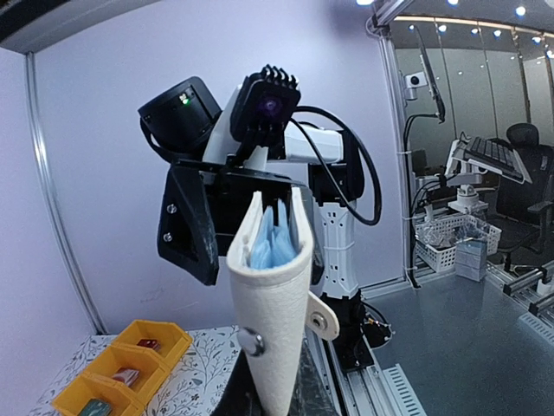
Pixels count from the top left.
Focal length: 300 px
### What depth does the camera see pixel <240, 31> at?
That's 26.3 in.

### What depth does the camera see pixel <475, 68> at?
That's 128.1 in.

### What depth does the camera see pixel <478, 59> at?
That's 126.9 in.

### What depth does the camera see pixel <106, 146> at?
That's 28.4 in.

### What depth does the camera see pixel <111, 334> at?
That's 33.5 in.

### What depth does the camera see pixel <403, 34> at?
That's 113.1 in.

